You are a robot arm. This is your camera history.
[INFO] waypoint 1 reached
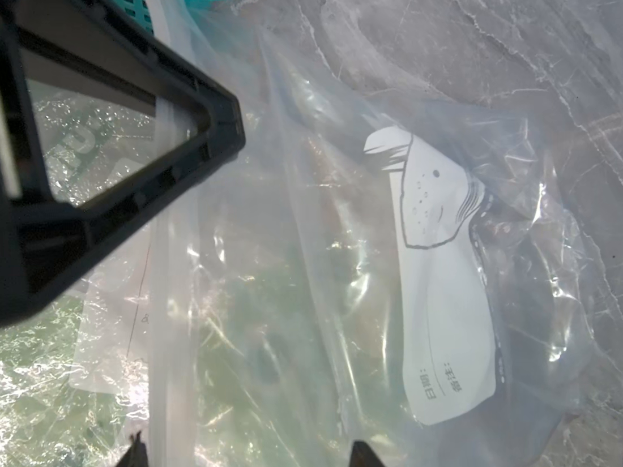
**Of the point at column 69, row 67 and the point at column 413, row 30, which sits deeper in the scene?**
point at column 413, row 30

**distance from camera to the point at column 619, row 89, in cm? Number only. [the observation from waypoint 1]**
44.2

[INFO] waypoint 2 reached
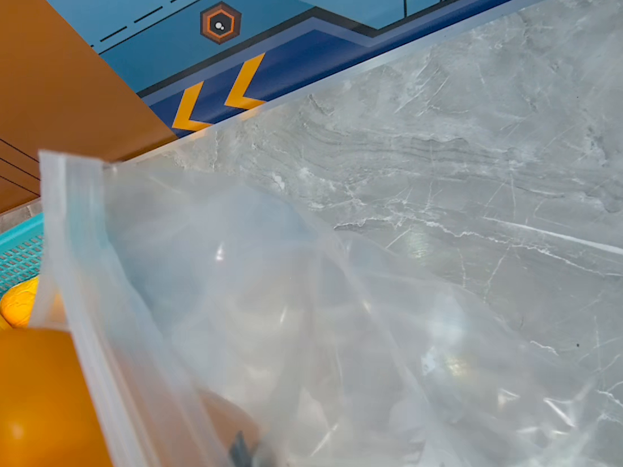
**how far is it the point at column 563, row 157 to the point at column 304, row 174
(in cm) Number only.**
24.0

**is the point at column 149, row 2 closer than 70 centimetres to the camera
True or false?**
true

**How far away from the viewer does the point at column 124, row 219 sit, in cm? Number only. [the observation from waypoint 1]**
6.9

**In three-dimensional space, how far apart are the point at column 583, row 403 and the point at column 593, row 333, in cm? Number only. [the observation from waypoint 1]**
5.6

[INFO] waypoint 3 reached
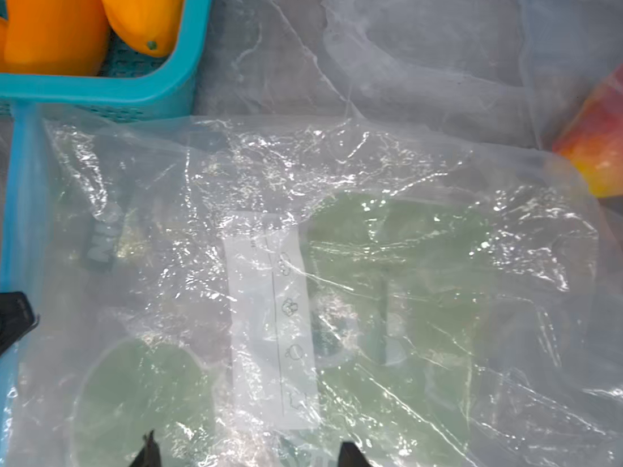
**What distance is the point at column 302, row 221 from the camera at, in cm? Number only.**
25.3

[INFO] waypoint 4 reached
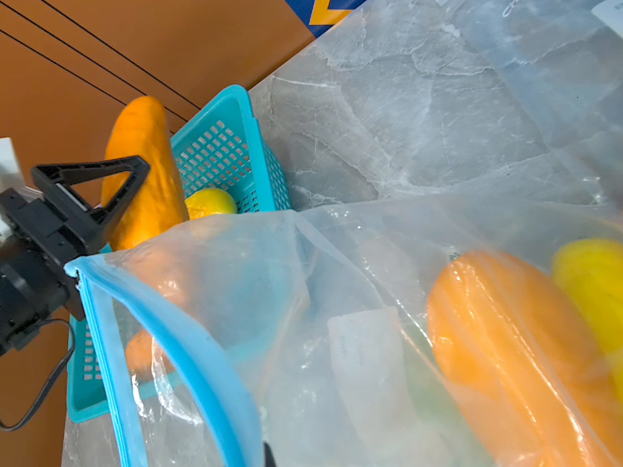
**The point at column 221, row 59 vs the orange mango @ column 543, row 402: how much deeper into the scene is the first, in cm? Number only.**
31.9

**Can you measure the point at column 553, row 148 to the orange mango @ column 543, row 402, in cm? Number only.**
19.2

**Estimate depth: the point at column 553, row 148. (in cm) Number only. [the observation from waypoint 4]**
32.4

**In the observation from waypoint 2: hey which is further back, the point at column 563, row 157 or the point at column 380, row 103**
point at column 380, row 103

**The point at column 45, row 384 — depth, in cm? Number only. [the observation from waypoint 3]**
24.1

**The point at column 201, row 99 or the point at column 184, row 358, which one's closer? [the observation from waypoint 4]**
point at column 184, row 358

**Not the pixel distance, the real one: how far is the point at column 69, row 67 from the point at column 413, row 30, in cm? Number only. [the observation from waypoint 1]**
32.8

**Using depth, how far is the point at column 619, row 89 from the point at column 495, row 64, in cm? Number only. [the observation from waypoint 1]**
15.3

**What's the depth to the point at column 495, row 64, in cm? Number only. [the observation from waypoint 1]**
38.1

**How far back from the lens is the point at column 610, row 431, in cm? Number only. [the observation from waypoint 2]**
31.5

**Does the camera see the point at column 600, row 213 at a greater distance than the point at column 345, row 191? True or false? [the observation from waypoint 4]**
false

